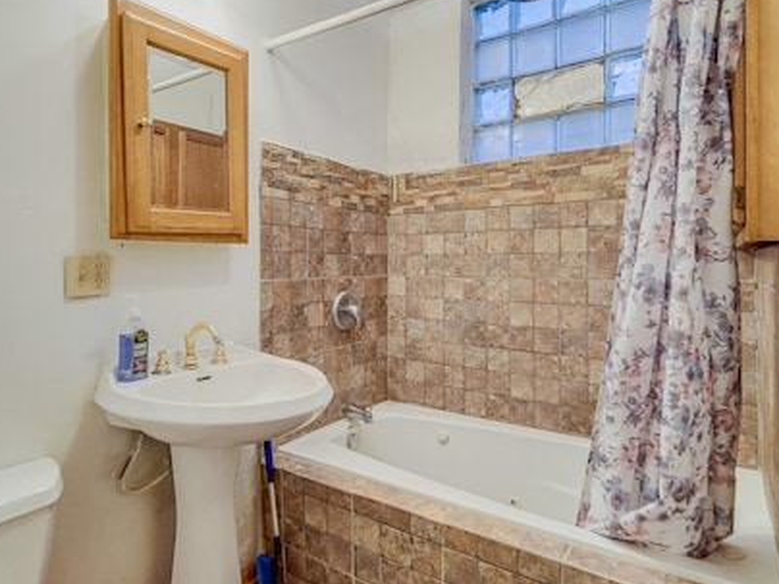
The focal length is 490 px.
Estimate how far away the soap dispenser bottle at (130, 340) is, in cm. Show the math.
Endpoints: (134, 307), (131, 382)
Real size ~ 20.1 cm
Apparent size = sqrt((134 - 131)**2 + (382 - 307)**2) = 75 px
Distance from the camera = focal length * real size / apparent size = 490 * 20.1 / 75 = 131.3 cm
